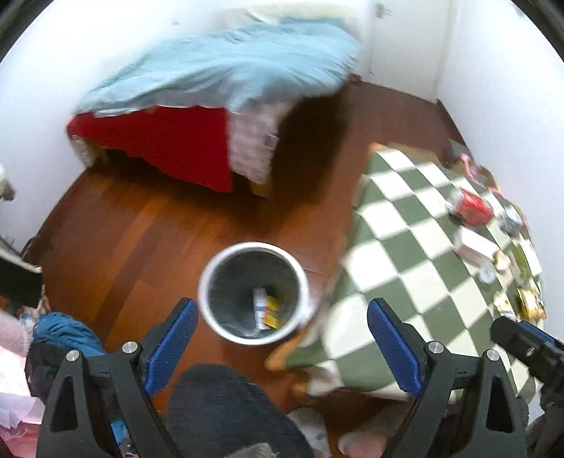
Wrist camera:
Comparing how far point (428, 72) and point (186, 286) are from the camera, the nearer is point (186, 286).
Given point (412, 101) and point (210, 191), the farther one from the lens is point (412, 101).
The 3D distance between point (279, 173) and point (146, 212) comes to 69.9cm.
Point (85, 232) lies at a distance from point (210, 191) of about 79.6cm.
Going straight from point (428, 72) to point (186, 286) covers 287.1cm.
From where the picture was taken, point (279, 173) is about 111.3cm away.
